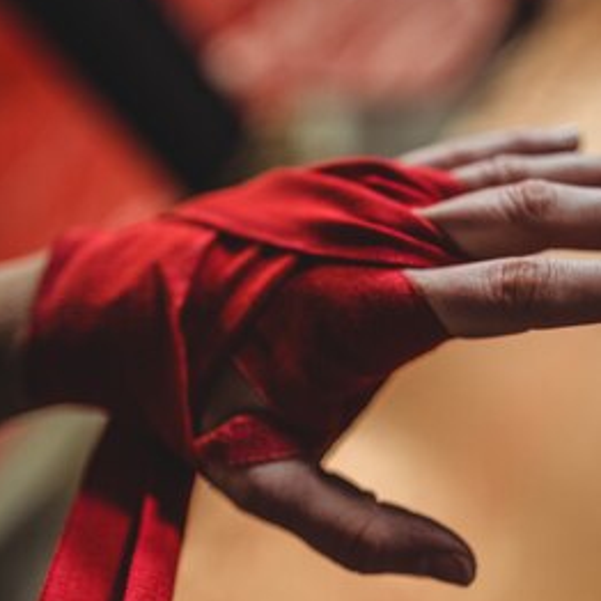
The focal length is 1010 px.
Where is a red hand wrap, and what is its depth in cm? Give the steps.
Pixel: (246, 308)
Edge pixels: (30, 368), (448, 253)
Size in the image = sqrt((448 - 30)**2 + (368 - 253)**2) = 434 px
Physical size ~ 11.5 cm
Distance from the camera = focal length * physical size / size in the image = 1010 * 11.5 / 434 = 26.8 cm
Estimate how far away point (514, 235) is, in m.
0.257
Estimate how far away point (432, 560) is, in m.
0.251
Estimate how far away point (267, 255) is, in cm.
27.1
